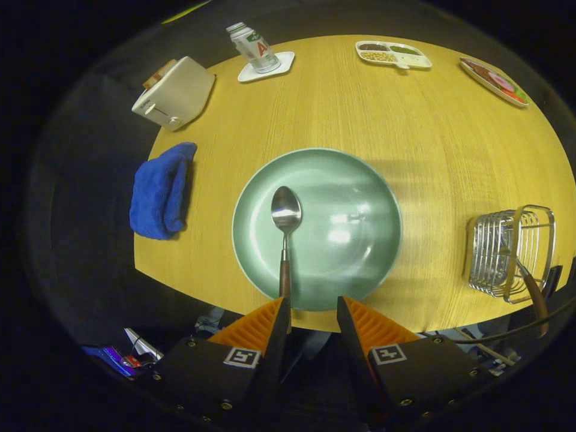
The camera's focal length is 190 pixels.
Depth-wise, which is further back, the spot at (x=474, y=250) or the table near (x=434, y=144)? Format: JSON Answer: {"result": "table near (x=434, y=144)"}
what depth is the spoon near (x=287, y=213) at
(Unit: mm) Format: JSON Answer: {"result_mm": 226}
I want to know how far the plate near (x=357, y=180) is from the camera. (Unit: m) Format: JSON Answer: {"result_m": 0.207}
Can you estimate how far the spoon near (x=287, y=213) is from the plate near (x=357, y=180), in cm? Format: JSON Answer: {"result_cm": 9.2}
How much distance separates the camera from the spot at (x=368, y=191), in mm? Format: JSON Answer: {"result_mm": 202}
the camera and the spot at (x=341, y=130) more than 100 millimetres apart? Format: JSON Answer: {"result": true}
